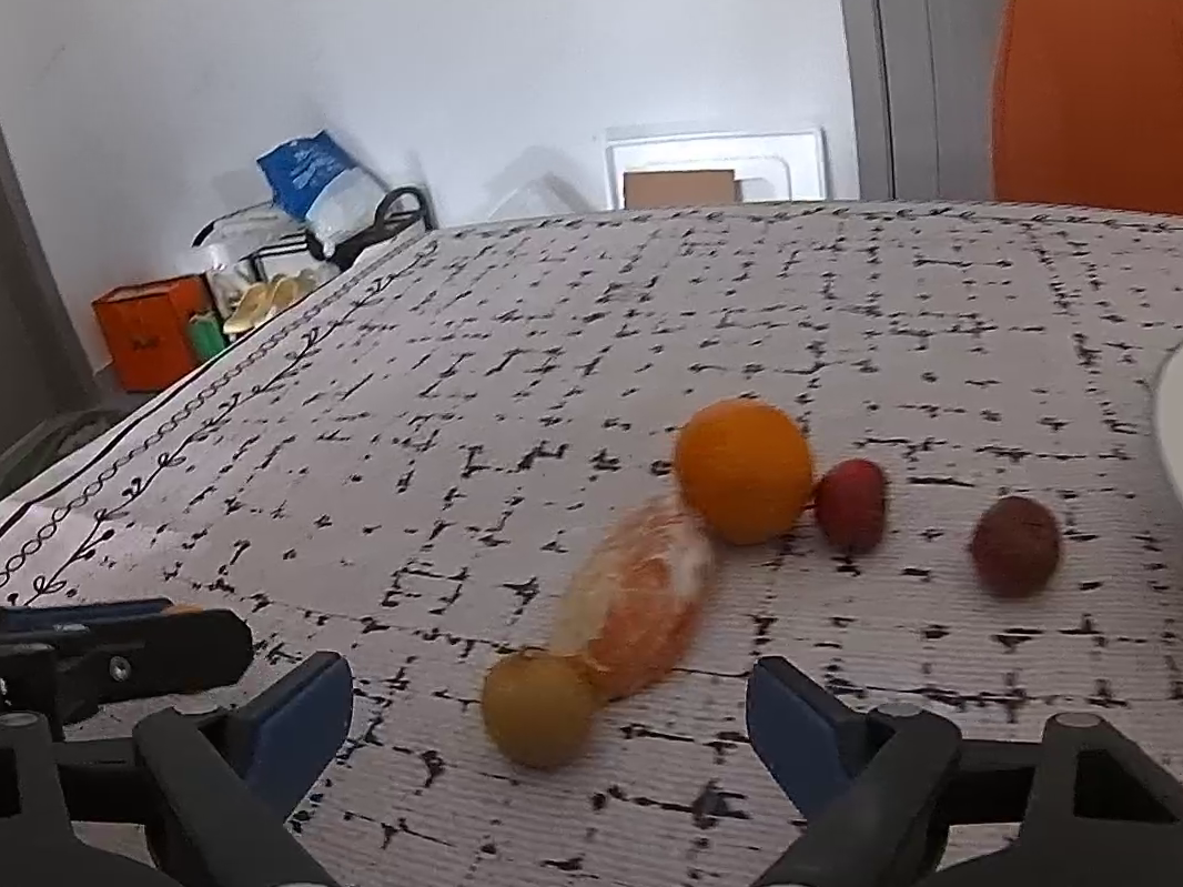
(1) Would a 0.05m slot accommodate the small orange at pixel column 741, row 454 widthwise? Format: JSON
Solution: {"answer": true}
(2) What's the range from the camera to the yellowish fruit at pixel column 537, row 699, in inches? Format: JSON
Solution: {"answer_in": 6.8}
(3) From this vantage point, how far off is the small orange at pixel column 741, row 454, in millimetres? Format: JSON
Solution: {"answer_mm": 215}
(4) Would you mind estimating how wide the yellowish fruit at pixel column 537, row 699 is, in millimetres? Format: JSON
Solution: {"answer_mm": 25}
